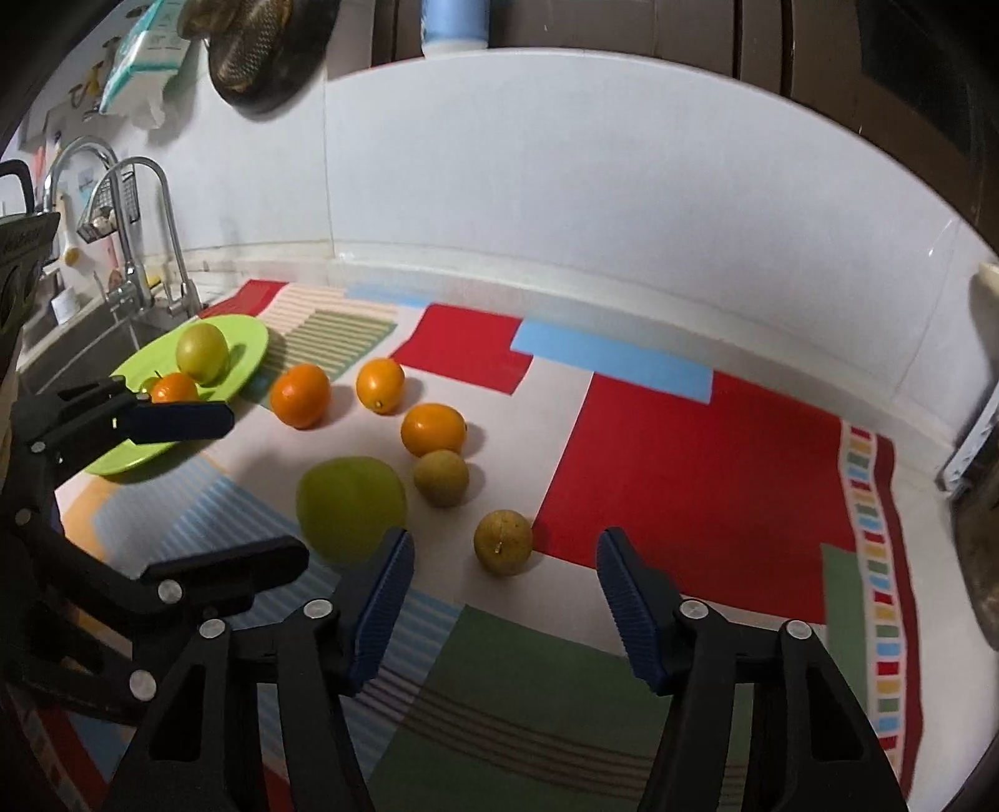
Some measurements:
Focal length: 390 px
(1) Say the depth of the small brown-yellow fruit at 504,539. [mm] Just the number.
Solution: 153
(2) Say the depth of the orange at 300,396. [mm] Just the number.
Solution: 208
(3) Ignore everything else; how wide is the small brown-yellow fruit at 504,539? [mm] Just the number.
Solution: 25
